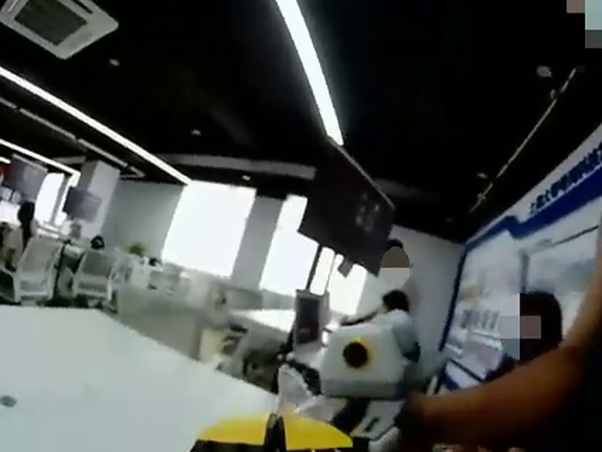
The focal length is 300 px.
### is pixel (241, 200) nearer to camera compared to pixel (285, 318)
no

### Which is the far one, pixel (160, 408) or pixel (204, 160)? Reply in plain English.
Of pixel (160, 408) and pixel (204, 160), the more distant from the viewpoint is pixel (204, 160).

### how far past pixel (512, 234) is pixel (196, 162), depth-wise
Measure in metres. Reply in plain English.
Taking pixel (512, 234) as the reference, pixel (196, 162) is farther away by 2.10 m.

